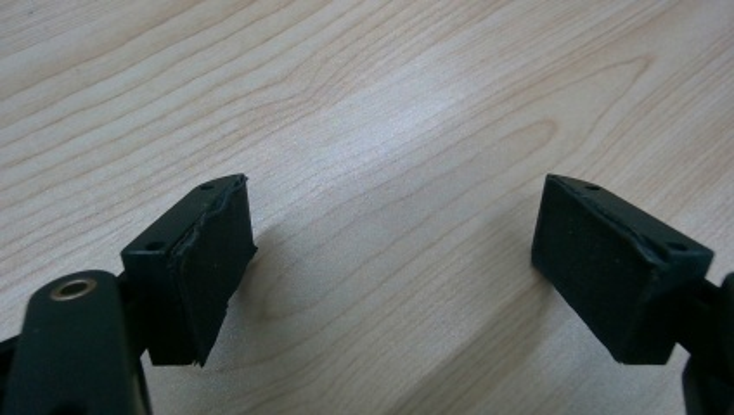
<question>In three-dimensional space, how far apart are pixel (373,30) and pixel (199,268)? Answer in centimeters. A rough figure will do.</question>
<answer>~11 centimetres.</answer>
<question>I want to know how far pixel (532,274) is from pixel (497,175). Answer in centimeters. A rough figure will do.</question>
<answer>~3 centimetres.</answer>
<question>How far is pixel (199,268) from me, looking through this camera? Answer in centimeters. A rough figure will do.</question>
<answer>~7 centimetres.</answer>
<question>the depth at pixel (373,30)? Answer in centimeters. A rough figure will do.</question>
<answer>~14 centimetres.</answer>
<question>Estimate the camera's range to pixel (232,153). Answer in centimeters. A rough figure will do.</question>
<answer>~11 centimetres.</answer>
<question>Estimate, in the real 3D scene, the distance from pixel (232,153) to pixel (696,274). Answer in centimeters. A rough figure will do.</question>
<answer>~11 centimetres.</answer>
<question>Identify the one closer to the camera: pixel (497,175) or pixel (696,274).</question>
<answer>Pixel (696,274).</answer>
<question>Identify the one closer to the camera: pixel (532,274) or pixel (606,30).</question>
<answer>Pixel (532,274).</answer>
